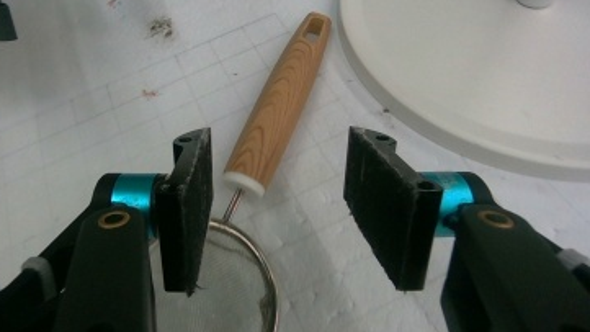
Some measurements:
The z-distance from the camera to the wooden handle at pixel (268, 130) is one hundred sixty-nine millimetres.
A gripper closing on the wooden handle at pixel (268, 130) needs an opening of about twenty-one millimetres.
